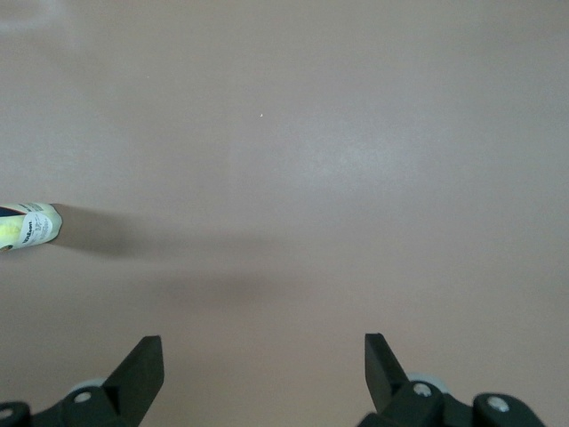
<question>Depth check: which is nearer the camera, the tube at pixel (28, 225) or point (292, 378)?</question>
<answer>tube at pixel (28, 225)</answer>
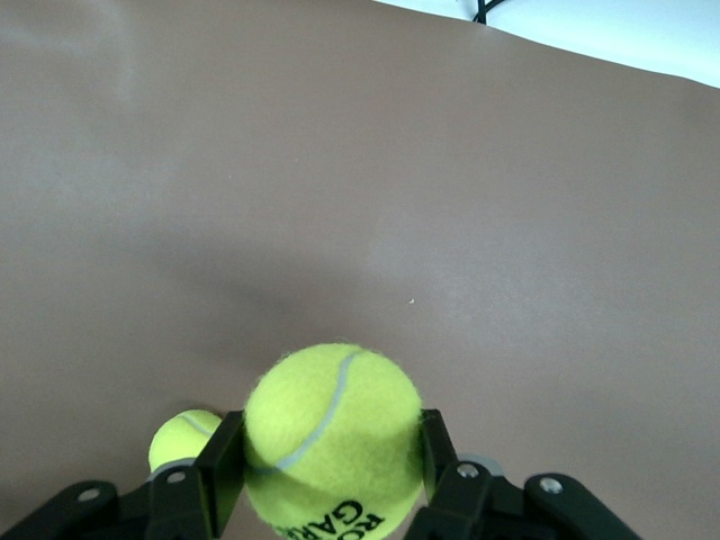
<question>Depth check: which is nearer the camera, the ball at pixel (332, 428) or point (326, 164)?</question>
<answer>ball at pixel (332, 428)</answer>
